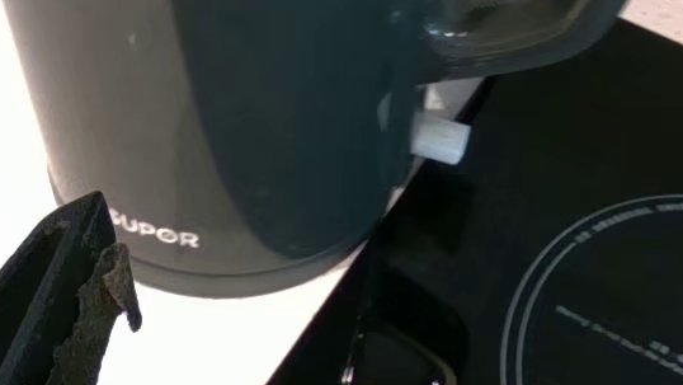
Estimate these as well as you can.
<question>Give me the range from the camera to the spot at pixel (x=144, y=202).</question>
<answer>258 millimeters</answer>
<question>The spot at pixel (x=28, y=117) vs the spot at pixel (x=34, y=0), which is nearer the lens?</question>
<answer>the spot at pixel (x=34, y=0)</answer>
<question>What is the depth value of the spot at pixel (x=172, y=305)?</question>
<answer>275 millimeters</answer>
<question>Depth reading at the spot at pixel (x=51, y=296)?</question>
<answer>92 millimeters</answer>
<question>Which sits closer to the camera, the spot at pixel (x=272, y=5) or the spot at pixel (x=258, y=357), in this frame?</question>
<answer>the spot at pixel (x=272, y=5)</answer>
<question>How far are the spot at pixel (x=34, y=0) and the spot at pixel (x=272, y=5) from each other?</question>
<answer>63 millimeters</answer>
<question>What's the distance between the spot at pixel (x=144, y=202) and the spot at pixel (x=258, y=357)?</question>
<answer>62 millimeters</answer>
